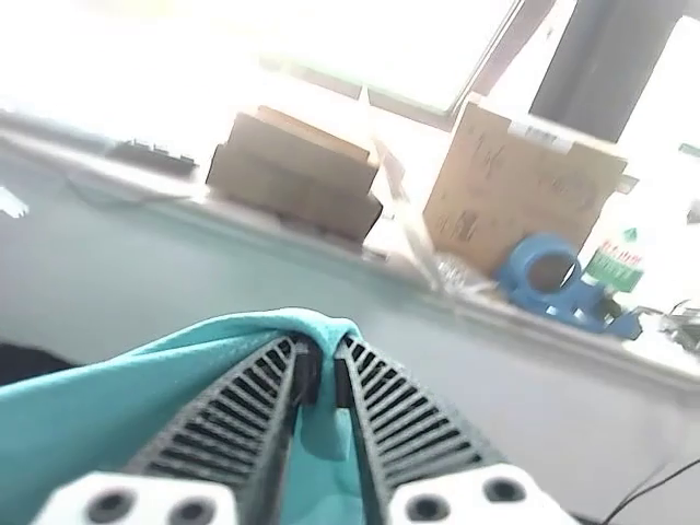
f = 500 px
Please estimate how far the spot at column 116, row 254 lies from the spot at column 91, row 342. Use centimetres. 12.4 cm
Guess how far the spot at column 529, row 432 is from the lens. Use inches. 24.8 in
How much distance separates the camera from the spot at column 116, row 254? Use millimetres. 572 mm
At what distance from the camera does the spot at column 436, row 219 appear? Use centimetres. 64.7 cm
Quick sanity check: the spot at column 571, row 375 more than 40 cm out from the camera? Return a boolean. true
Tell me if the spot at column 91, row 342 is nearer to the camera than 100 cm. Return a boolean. true
